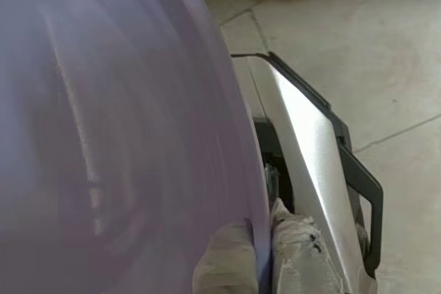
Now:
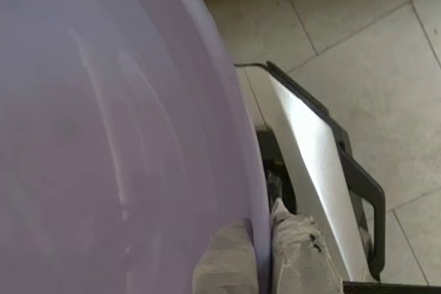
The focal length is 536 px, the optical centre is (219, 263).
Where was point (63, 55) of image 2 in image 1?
out of view
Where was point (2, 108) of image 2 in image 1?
out of view
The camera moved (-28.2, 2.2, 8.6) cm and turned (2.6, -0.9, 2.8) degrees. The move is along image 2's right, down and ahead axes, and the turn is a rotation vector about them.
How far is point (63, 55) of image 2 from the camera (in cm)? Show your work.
In image 1: out of view, so can't triangulate
Depth by eye ~ 16.0 cm
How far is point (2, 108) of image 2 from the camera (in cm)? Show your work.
In image 1: out of view, so can't triangulate
Depth by eye ~ 17.8 cm
